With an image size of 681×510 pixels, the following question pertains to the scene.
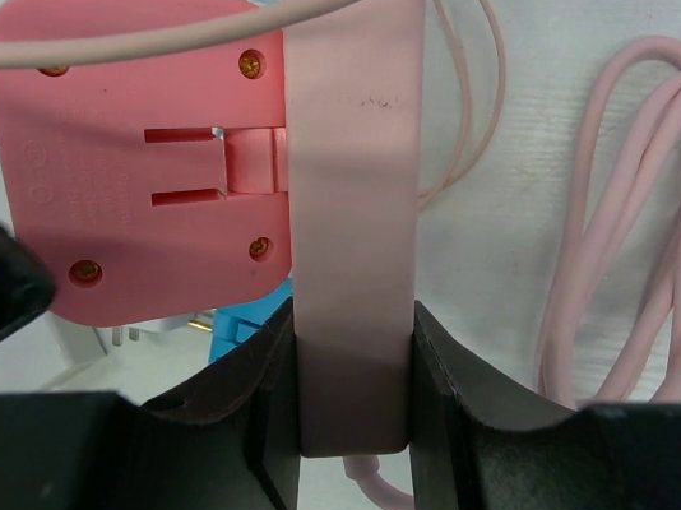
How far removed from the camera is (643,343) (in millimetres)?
210

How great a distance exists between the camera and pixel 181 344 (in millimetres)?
299

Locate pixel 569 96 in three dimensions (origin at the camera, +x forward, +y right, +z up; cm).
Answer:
(21.3, 10.0, 6.9)

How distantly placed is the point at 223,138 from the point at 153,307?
4.0cm

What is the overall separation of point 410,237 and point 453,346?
0.024m

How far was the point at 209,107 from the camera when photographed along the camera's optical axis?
0.341ft

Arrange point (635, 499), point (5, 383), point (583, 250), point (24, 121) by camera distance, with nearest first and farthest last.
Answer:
point (635, 499) < point (24, 121) < point (583, 250) < point (5, 383)

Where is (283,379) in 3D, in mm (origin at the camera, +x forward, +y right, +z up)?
(87, -10, -21)

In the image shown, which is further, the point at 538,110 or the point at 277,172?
the point at 538,110

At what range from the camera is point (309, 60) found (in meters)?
0.095

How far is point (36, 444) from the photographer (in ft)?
0.109

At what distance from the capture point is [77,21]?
94mm

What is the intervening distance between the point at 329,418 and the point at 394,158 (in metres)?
0.053

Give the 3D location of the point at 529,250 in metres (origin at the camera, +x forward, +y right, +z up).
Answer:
(0.224, 0.086, 0.002)

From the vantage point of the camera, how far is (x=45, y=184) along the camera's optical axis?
9.7 cm

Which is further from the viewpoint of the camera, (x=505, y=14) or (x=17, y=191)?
(x=505, y=14)

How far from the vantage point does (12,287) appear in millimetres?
62

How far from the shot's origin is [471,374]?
0.086 metres

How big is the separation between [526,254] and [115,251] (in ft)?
0.583

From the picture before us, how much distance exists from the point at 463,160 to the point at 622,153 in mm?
67

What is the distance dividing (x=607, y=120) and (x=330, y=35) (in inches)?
6.45

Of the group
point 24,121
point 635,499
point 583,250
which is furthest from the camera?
point 583,250

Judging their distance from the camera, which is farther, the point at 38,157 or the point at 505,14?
the point at 505,14
